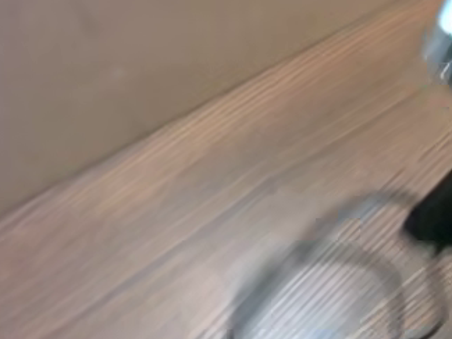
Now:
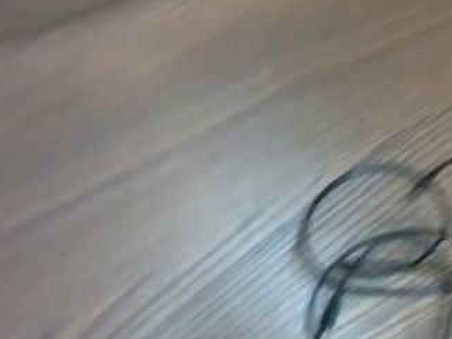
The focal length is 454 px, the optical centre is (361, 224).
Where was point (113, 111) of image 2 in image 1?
[129, 227]
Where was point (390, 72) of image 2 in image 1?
[338, 162]
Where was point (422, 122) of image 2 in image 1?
[368, 196]
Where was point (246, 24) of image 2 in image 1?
[223, 146]
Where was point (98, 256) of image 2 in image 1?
[126, 338]
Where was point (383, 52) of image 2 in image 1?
[330, 147]
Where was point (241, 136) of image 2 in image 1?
[227, 230]
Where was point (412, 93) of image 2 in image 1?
[358, 175]
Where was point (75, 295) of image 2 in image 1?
out of view
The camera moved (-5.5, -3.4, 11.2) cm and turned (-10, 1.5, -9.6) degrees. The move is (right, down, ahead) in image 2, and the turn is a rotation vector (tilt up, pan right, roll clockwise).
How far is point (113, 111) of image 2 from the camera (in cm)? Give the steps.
In image 1: (129, 227)
Lens distortion: small
Without the rotation = (129, 227) rotated by (10, -1.5, 9.6) degrees = (118, 105)
Parallax in y = 105 - 111 = -6 px, too small to triangulate
Depth ≈ 41.6 cm
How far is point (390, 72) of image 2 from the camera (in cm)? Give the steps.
In image 1: (338, 162)
Lens distortion: small
Without the rotation = (338, 162) rotated by (10, -1.5, 9.6) degrees = (343, 74)
Parallax in x = 343 - 390 = -47 px
Pixels from centre = 343 - 361 = -18 px
Depth = (focal length × move right - pixels from centre × move ahead) / parallax = (454 × (-5.5) - (-18) × 11.2) / (-47) = (-2497 - (-201.6)) / (-47) = -2295.4 / (-47) = 48.8 cm
